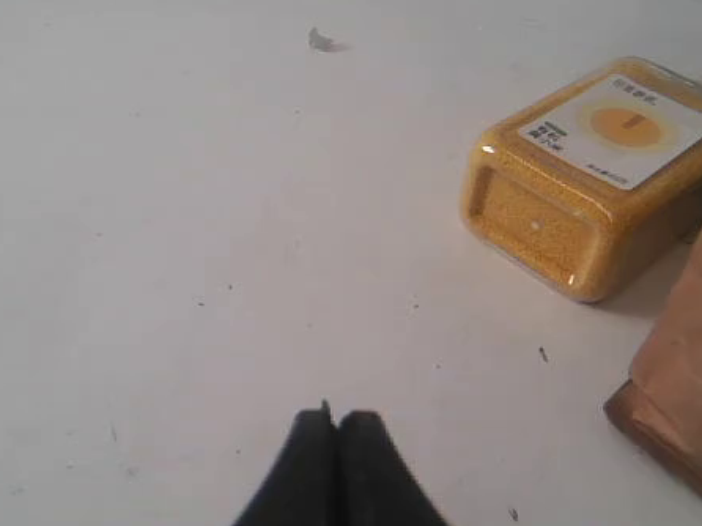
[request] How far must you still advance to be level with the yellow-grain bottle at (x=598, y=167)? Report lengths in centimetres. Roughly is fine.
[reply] 22
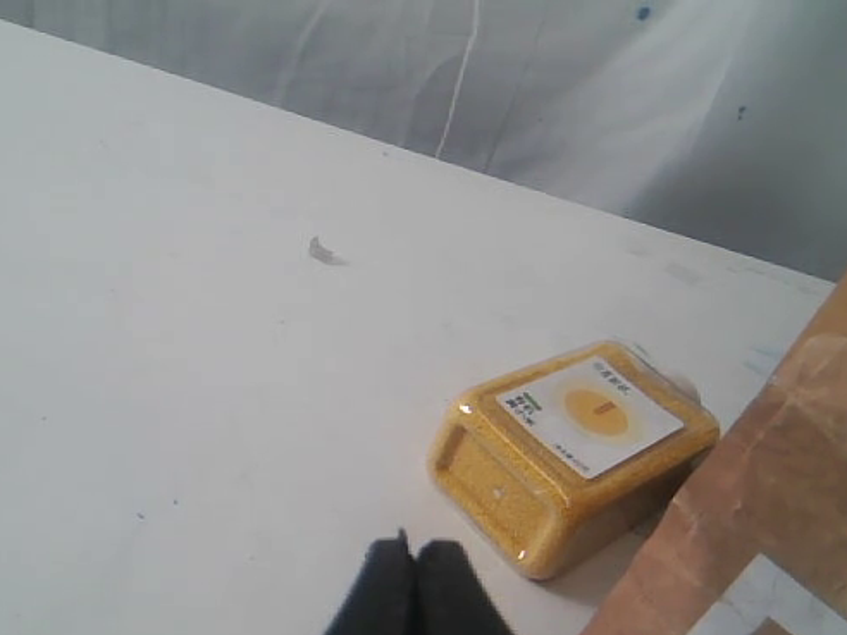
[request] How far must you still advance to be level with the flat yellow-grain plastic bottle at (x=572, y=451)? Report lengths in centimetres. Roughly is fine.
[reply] 24
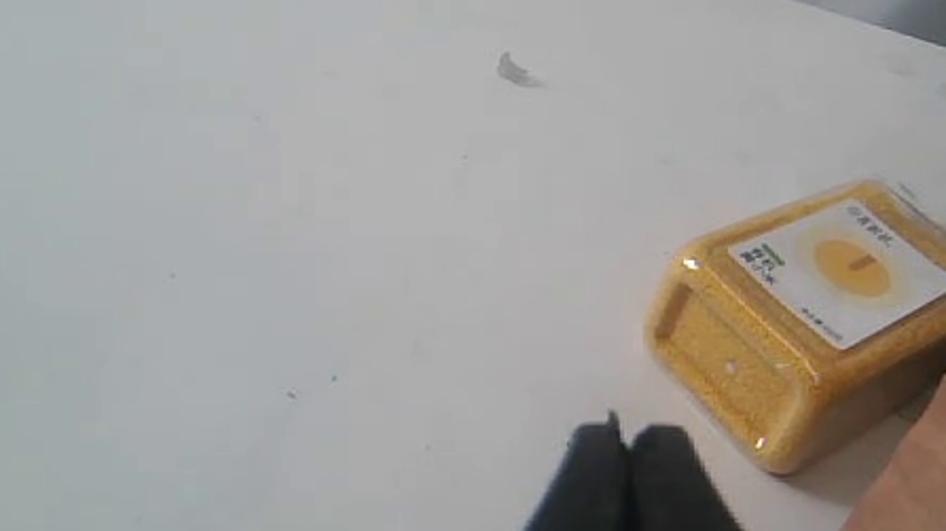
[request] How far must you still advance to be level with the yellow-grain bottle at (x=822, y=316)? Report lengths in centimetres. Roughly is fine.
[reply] 24
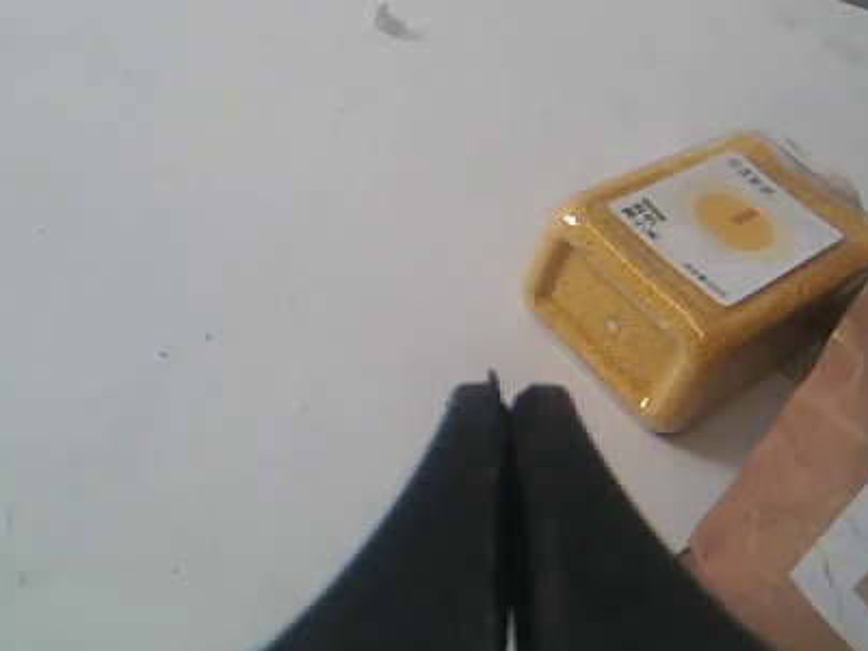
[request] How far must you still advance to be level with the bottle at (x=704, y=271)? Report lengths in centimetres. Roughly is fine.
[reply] 24
